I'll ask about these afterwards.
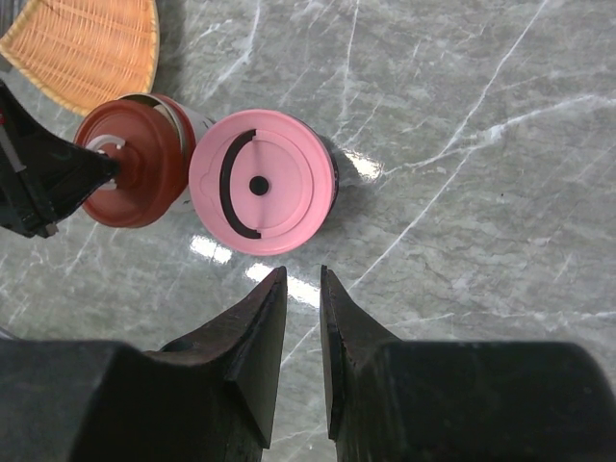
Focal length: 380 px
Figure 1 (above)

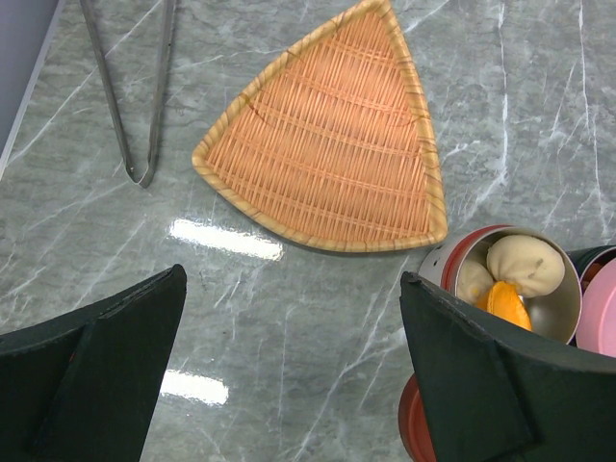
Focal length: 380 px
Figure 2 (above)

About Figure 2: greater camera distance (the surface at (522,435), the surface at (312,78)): the surface at (312,78)
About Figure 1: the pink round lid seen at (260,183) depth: 0.314 metres
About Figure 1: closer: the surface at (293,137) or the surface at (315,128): the surface at (293,137)
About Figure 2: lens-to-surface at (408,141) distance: 0.361 metres
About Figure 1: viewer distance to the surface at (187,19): 0.426 metres
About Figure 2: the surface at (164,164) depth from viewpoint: 0.354 metres
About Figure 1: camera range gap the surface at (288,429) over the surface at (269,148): 0.095 metres
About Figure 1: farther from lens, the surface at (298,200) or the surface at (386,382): the surface at (298,200)
